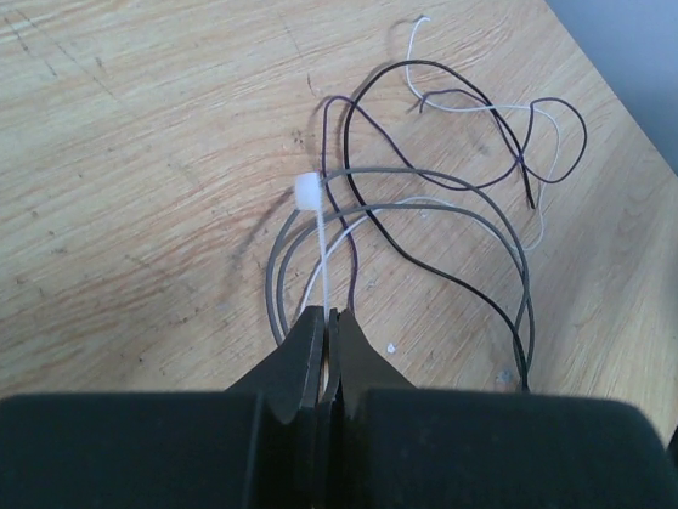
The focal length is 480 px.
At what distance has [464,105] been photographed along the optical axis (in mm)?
373

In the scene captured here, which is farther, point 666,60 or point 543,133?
point 666,60

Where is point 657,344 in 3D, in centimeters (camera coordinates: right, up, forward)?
(26.8, -7.6, 40.2)

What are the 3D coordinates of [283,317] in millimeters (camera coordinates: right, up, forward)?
(-25, -29, 216)

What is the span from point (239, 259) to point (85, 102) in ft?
0.311

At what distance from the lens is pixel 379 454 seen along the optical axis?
3.2 cm

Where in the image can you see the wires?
(446, 205)

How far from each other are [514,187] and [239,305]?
0.250 meters

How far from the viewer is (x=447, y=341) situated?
0.878 feet

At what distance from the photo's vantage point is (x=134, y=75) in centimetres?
22.1

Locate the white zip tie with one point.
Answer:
(321,247)

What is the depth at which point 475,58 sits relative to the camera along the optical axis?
411 mm

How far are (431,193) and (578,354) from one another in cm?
15.5

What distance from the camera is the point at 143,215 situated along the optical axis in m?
0.198

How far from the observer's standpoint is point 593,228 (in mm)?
414

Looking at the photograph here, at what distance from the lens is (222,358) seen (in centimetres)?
19.4

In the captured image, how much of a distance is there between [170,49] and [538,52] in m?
0.395

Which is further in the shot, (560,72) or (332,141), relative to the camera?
(560,72)

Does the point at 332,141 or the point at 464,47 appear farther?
the point at 464,47
